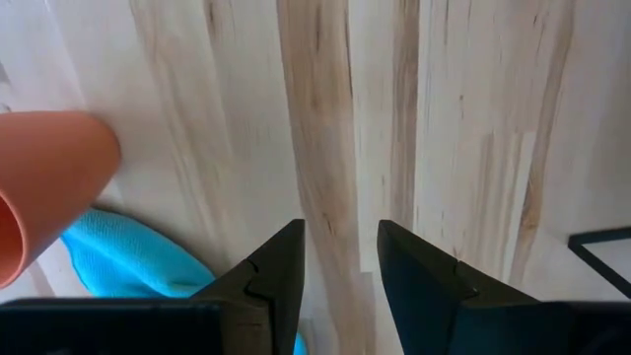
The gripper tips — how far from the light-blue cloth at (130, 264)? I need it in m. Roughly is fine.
About 0.20 m.
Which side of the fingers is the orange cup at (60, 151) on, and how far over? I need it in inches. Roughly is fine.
From here, 6 in to the left.
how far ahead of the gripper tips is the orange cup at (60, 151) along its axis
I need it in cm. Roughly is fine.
Around 7 cm to go.
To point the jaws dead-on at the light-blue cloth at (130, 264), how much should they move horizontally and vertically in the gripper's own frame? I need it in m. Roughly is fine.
It's 0.15 m to the left and 0.08 m down.
